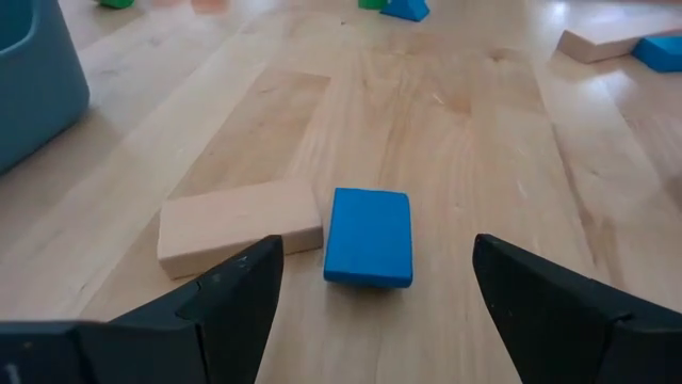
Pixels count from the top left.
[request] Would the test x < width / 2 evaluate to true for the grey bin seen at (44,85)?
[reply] Yes
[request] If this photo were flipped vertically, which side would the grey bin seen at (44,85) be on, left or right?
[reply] Left
